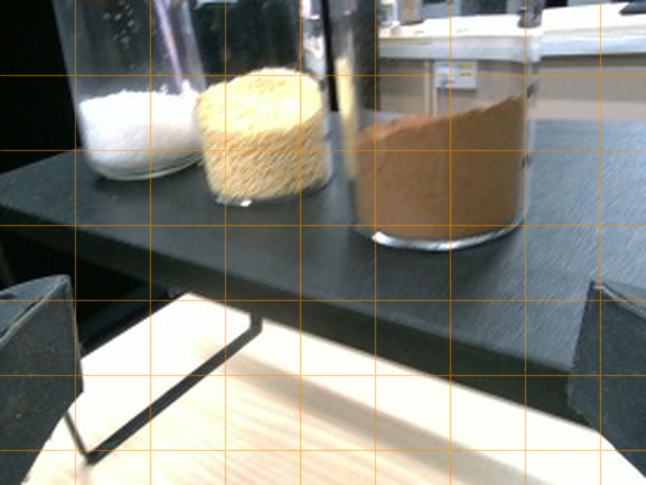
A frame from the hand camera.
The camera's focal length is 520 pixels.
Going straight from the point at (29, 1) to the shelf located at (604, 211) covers 124 cm.
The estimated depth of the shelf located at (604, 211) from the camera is 18 cm.
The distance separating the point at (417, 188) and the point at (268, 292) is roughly 5 cm.
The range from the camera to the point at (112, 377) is 46 cm.
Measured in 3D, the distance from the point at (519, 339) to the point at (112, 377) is 43 cm.
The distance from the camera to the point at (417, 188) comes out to 16 cm.
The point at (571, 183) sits 20 cm from the camera.
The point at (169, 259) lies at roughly 18 cm from the camera.
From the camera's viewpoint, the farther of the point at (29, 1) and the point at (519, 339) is the point at (29, 1).
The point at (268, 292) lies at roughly 16 cm from the camera.
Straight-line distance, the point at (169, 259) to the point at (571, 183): 15 cm.
